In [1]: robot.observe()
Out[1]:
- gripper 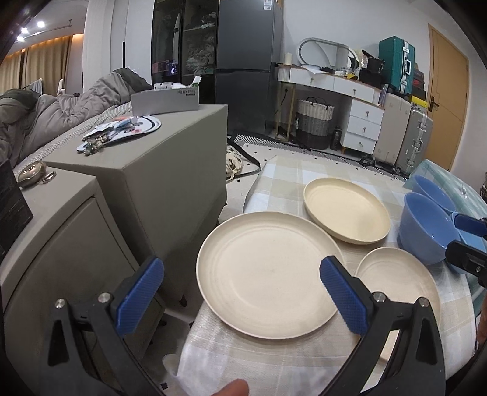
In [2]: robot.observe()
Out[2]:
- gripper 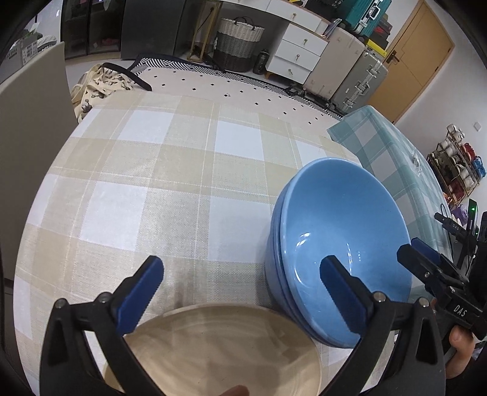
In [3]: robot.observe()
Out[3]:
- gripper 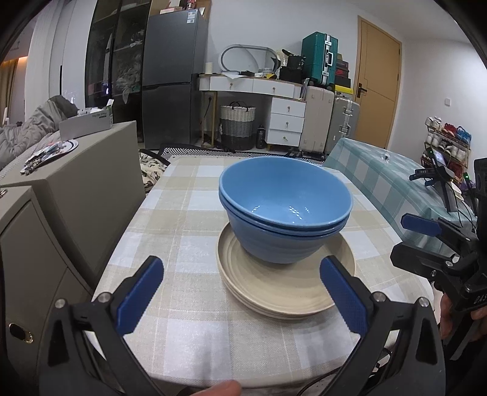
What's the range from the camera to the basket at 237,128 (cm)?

~169.6 cm

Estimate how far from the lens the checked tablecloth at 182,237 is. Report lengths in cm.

~30.1 cm

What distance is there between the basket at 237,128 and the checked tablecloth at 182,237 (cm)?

~159.2 cm

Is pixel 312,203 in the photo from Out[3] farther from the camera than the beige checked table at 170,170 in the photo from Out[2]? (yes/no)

yes

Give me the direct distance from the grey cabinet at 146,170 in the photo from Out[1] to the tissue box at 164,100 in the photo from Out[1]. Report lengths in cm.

~29.0 cm

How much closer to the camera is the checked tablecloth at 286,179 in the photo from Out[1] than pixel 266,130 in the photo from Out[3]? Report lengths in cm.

135.7 cm

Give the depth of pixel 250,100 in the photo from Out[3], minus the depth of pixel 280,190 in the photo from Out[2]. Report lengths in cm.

157.0 cm

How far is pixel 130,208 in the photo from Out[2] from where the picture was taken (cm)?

~18.2 cm

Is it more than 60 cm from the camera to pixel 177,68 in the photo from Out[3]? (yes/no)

yes

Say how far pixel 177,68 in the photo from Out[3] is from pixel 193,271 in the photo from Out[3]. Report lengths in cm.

~172.4 cm

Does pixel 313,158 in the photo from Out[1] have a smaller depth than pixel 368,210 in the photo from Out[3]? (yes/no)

no

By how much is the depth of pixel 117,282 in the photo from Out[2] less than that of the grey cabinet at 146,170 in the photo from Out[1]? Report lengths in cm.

9.1 cm

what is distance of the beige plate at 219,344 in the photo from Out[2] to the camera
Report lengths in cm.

~13.5 cm

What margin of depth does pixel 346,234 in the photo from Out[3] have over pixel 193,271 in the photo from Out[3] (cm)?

~9.1 cm

